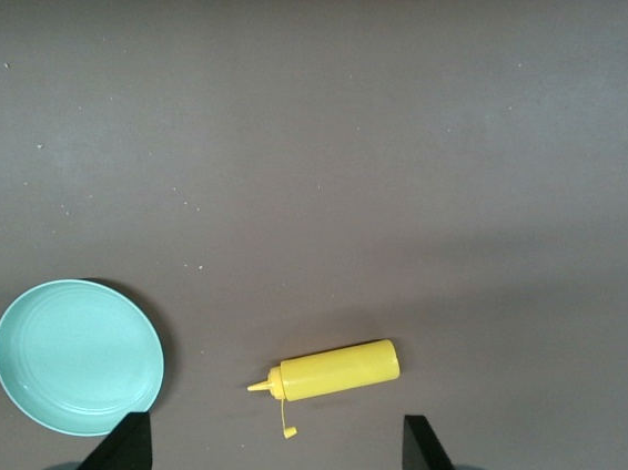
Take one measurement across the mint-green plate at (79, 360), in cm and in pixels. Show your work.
Real size ≈ 19.4 cm
Edge pixels: (9, 395), (144, 317)
Size in pixels = sqrt((144 - 9)^2 + (395 - 317)^2) = 156 px
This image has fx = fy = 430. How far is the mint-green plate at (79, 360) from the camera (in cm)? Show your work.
Distance = focal length * real size / size in pixels = 430 * 19.4 / 156 = 53.5 cm
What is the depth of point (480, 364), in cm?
54.3
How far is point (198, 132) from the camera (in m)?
0.48
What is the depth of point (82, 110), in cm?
47.4
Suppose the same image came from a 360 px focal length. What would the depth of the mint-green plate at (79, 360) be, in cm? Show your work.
Distance = focal length * real size / size in pixels = 360 * 19.4 / 156 = 44.8 cm
